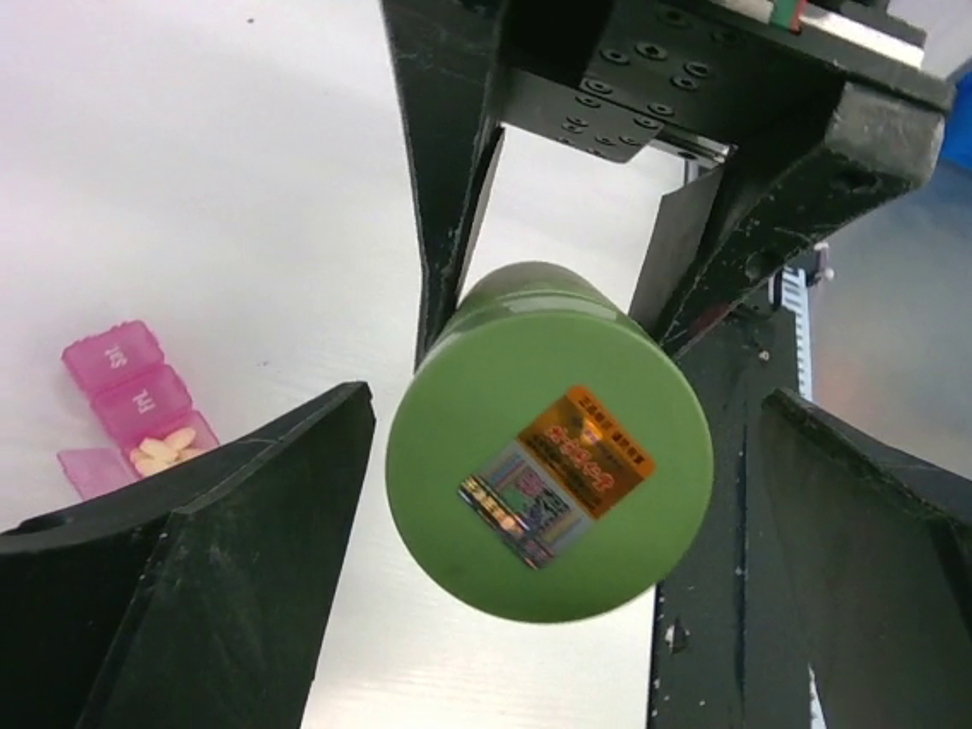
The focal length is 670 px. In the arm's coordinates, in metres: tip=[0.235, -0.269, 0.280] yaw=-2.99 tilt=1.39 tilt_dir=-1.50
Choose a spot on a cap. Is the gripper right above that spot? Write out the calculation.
Cap: pixel (548, 464)
Spot straight below the gripper: (386, 569)
Error right in the image ~ -0.017 m, ignoring height (the point only appears right of the landing spot because of the viewpoint)
Error up in the image ~ -0.027 m, ignoring height (the point only appears above the landing spot because of the viewpoint)
Image right, in the arm's axes = (cos(yaw), sin(yaw)) = (cos(-2.99), sin(-2.99)) = (-0.989, -0.151)
Image up, in the arm's axes = (-sin(yaw), cos(yaw)) = (0.151, -0.989)
Move = error right * image right + error up * image up = -0.017 * (-0.989, -0.151) + (-0.027) * (0.151, -0.989) = (0.013, 0.029) m
New position = tip + move = (0.235, -0.269) + (0.013, 0.029) = (0.248, -0.240) m
Distance to move = sqrt(0.013**2 + 0.029**2) = 0.032 m
Lined up (within 0.02 m)? 0.032 >= 0.02, so no
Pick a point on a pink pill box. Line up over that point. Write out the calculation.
Pink pill box: pixel (124, 404)
Spot straight below the gripper: (386, 569)
Error right in the image ~ -0.141 m
Error up in the image ~ 0.064 m
Image right, in the arm's axes = (cos(yaw), sin(yaw)) = (cos(-2.99), sin(-2.99)) = (-0.989, -0.151)
Image up, in the arm's axes = (-sin(yaw), cos(yaw)) = (0.151, -0.989)
Move = error right * image right + error up * image up = -0.141 * (-0.989, -0.151) + 0.064 * (0.151, -0.989) = (0.149, -0.042) m
New position = tip + move = (0.235, -0.269) + (0.149, -0.042) = (0.384, -0.311) m
Distance to move = sqrt(0.149**2 + (-0.042)**2) = 0.155 m
Lined up before the move (within 0.02 m)? 0.155 >= 0.02, so no
